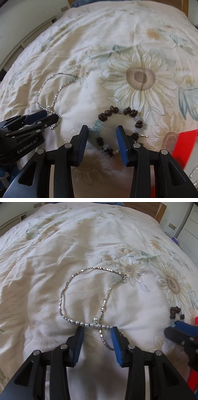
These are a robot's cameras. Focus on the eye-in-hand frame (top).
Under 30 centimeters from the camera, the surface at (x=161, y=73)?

Yes.

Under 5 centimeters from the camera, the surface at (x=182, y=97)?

No.

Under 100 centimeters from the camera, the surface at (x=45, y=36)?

Yes.

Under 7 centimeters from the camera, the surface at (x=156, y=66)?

No.

